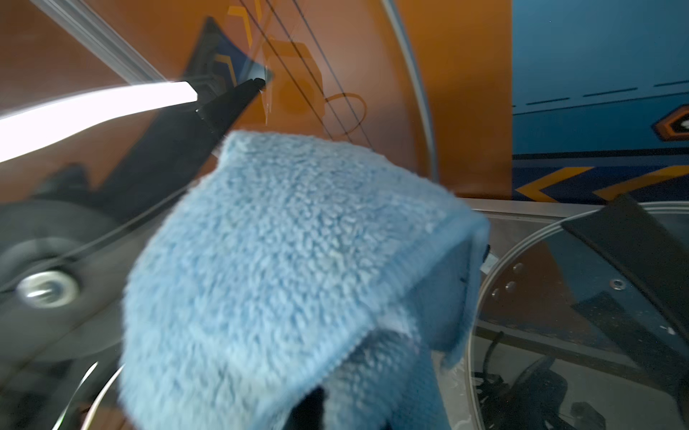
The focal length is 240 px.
Where along the depth axis is point <587, 194>, counting from the camera? 12.9 in.
Depth order question: does point <112, 41> come after point <544, 37> going away from the camera? Yep.
camera-to-point <510, 277> minus camera-to-point <201, 36>? 5.6 in.
Any idea how far point <112, 41> is from point <587, 194>? 32.3 in.
How far is point <510, 277> to point <548, 156>? 6.3 in.
